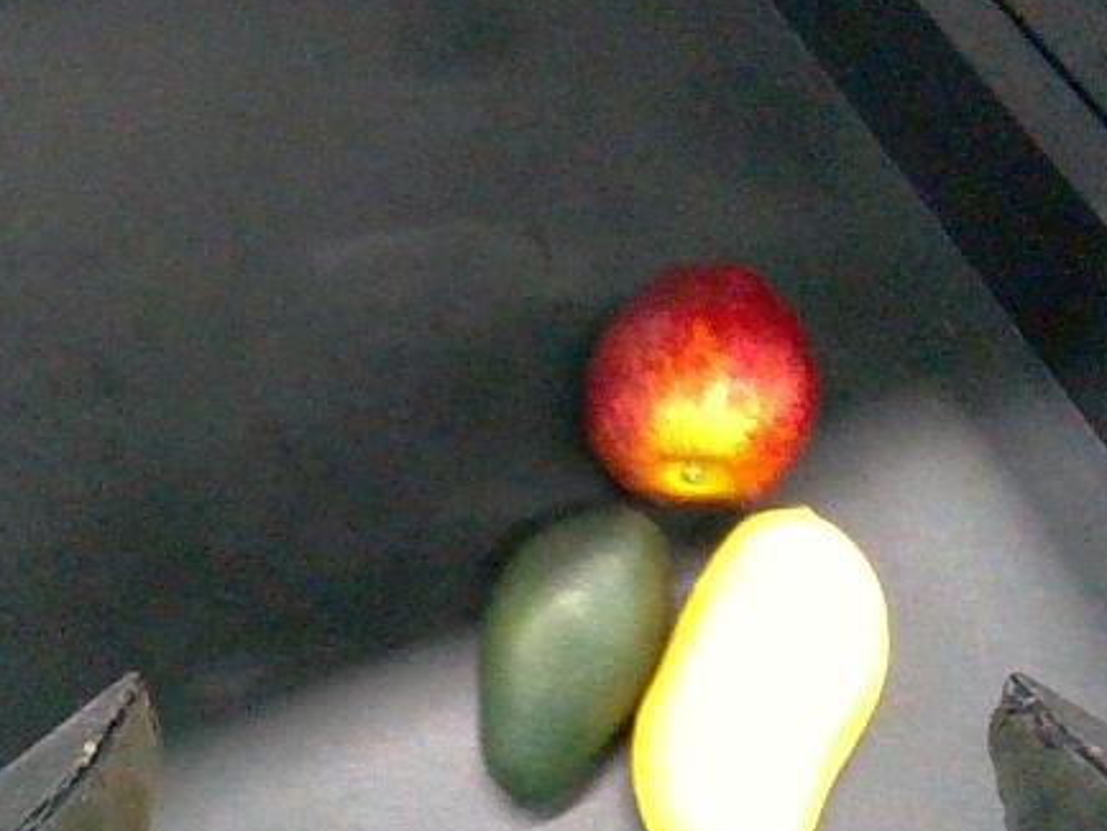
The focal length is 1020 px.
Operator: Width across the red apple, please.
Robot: About 74 mm.
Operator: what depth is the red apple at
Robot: Roughly 319 mm from the viewpoint.
